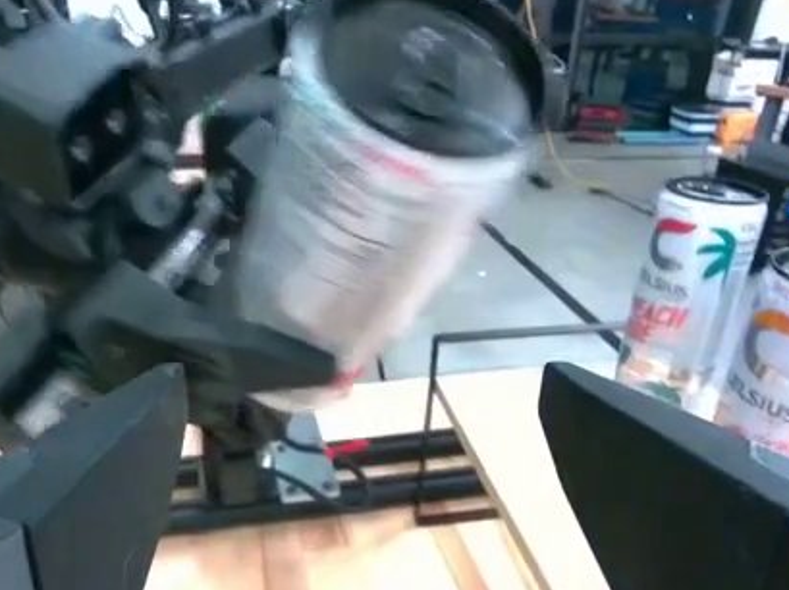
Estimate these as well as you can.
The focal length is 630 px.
horizontal and vertical fingertip correction for the dark lid seen at 423,70 (centimeters; count left and up as positive): (-1, +5)
fingertip approach distance the dark lid seen at 423,70 (centimeters): 4
